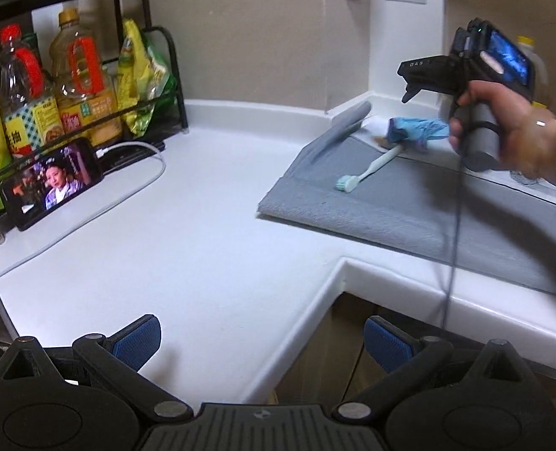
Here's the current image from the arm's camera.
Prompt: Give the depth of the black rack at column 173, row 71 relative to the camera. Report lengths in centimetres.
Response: The depth is 51.1 centimetres.

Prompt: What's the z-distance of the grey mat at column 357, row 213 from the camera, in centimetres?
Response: Estimated at 29.3 centimetres.

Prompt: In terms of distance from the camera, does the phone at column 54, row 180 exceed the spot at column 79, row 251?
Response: yes

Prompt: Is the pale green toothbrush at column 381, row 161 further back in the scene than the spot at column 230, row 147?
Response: no

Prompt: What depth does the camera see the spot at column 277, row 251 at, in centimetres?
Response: Around 28.7 centimetres.

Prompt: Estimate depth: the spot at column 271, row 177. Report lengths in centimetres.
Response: The spot at column 271, row 177 sits about 41.1 centimetres away.

